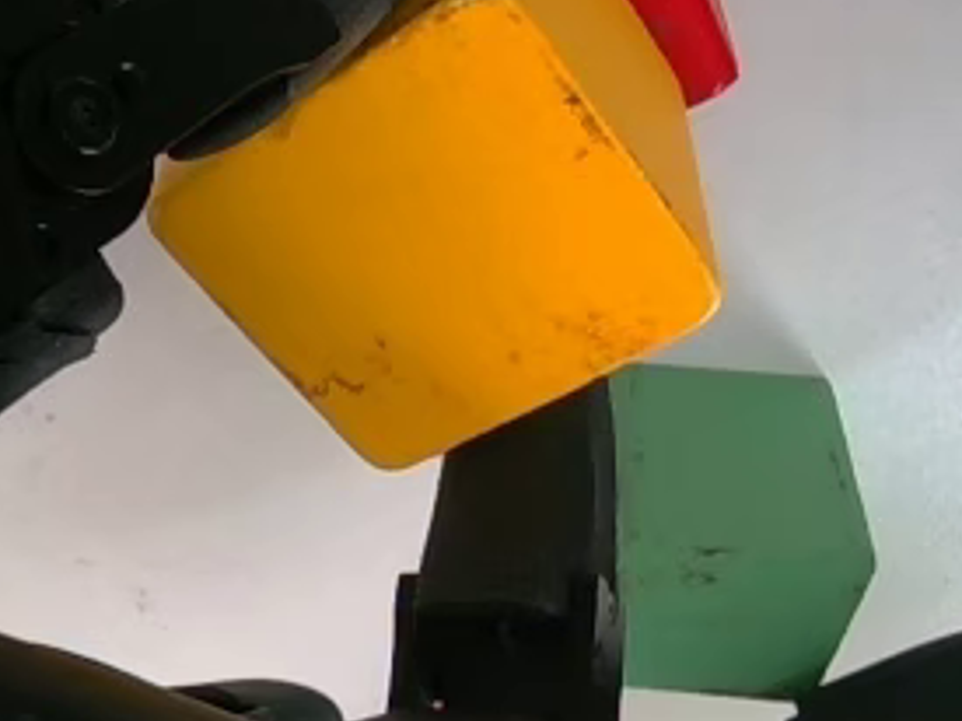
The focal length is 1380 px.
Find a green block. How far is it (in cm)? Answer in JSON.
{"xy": [746, 547], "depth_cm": 26.1}
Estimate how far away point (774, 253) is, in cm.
26.7
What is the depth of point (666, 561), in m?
0.265
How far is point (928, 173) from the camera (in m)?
0.251
